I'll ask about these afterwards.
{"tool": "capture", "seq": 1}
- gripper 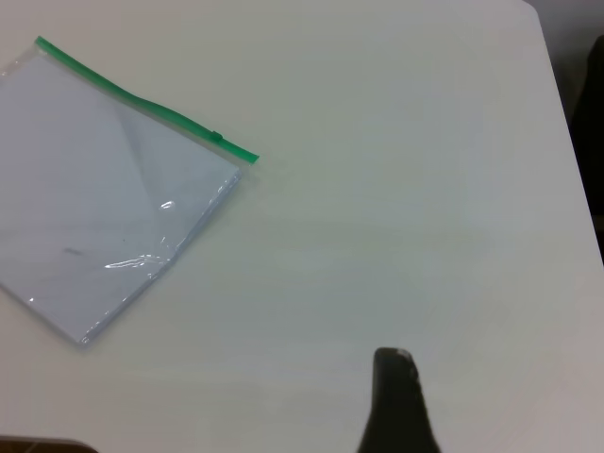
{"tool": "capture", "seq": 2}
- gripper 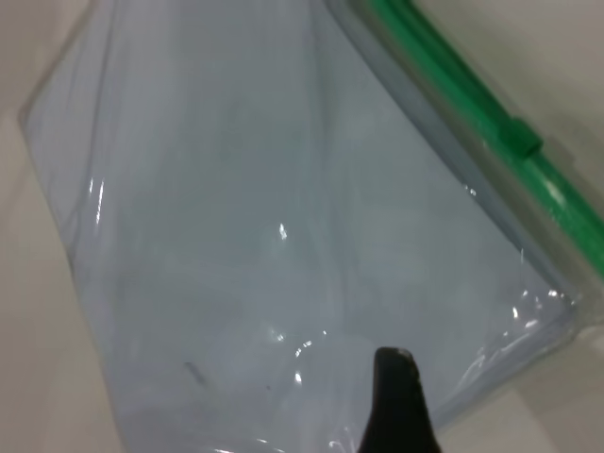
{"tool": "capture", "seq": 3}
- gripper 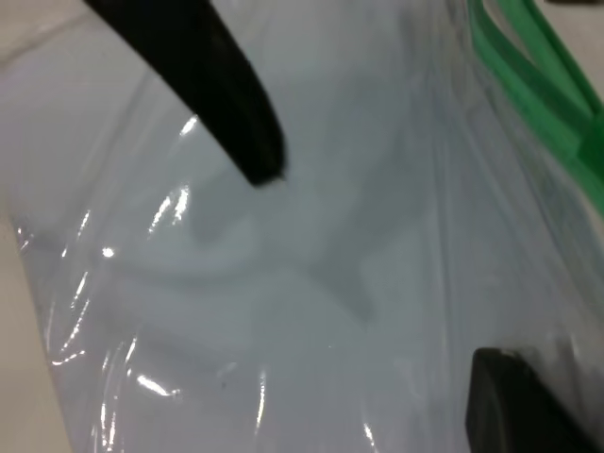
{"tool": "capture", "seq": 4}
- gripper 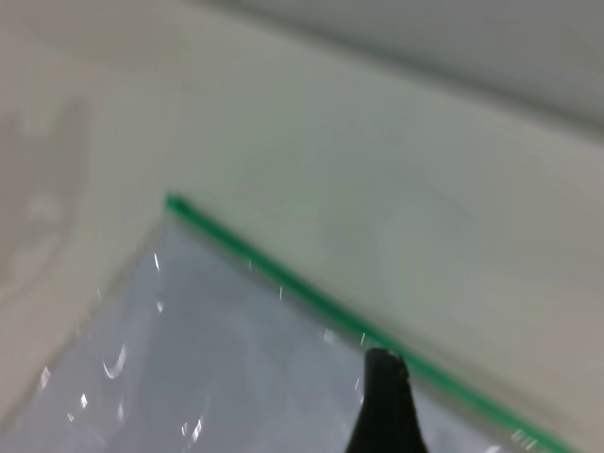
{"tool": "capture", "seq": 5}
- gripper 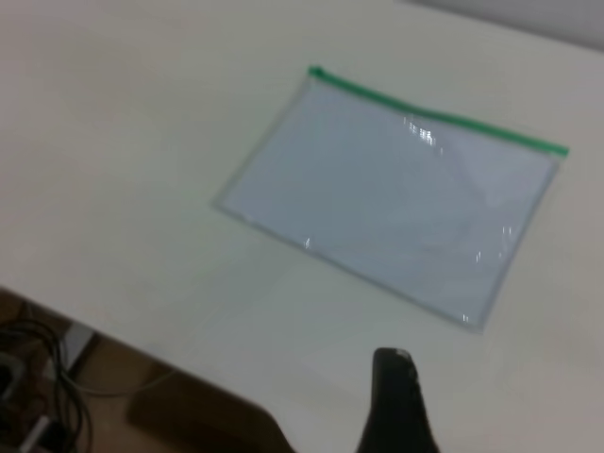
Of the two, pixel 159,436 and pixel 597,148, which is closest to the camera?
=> Pixel 597,148
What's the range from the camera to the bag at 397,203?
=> 62.7 cm
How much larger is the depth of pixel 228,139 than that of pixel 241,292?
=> 10.1 cm
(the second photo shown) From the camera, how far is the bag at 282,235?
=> 23.9 cm
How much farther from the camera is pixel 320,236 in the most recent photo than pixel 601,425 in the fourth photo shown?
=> 28.3 cm
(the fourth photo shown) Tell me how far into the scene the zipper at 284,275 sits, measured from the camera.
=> 40.3 cm
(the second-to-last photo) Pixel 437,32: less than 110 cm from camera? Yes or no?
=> Yes
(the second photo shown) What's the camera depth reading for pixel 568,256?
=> 17.3 cm
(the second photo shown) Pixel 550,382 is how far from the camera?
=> 17.1 cm
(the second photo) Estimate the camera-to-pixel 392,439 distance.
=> 9.0 cm
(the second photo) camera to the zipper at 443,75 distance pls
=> 20.2 cm
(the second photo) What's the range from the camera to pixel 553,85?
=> 18.0 cm
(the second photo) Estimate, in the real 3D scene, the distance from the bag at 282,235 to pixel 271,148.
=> 3.9 cm
